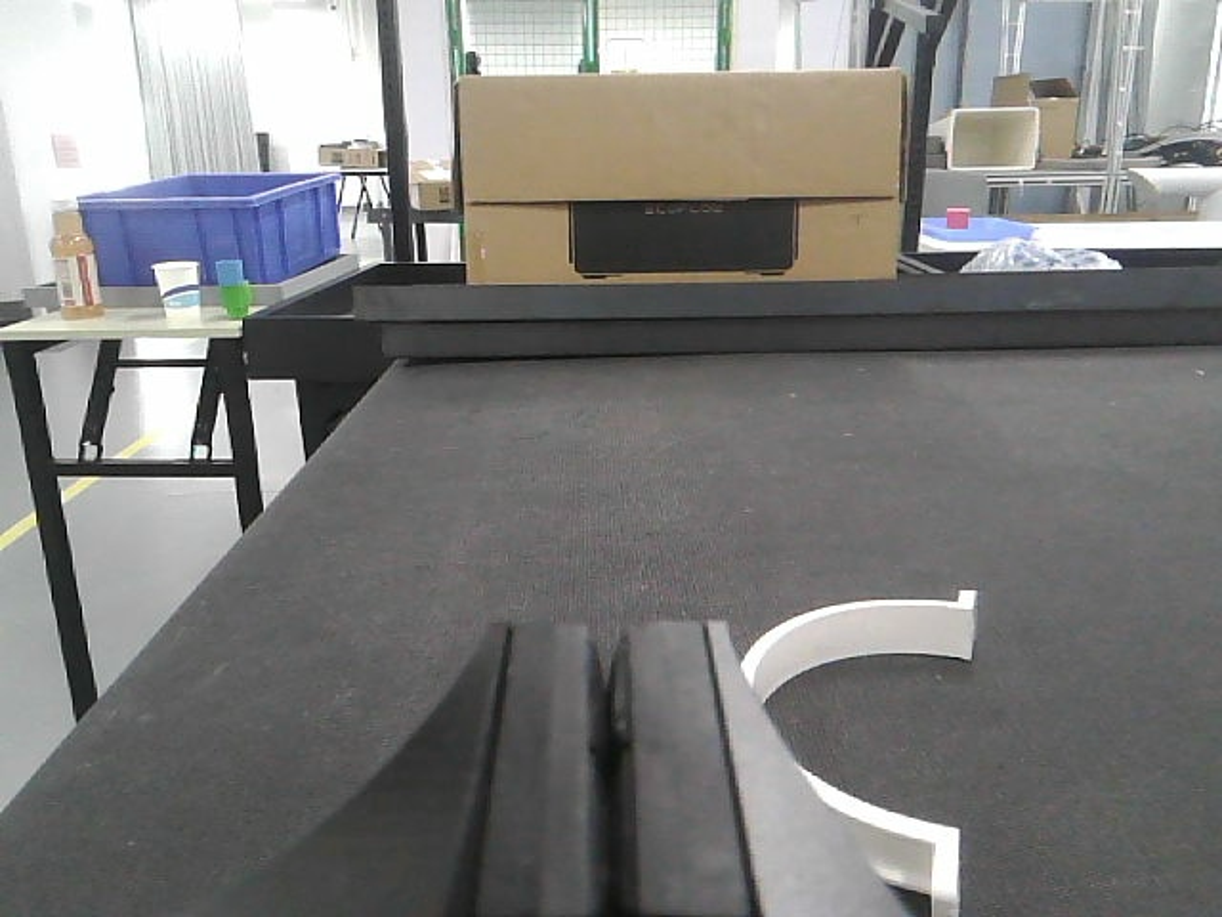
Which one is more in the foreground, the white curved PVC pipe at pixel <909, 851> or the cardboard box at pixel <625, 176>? The white curved PVC pipe.
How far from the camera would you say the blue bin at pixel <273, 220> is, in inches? Around 64.1 in.
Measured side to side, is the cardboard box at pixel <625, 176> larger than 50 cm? No.
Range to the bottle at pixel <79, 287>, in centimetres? Around 148.2 cm.
